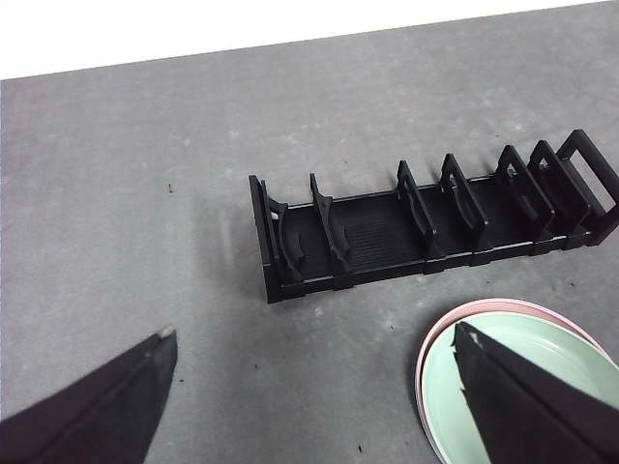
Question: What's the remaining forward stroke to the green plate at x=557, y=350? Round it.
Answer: About 27 centimeters

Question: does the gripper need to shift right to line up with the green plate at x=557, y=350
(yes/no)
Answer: Yes

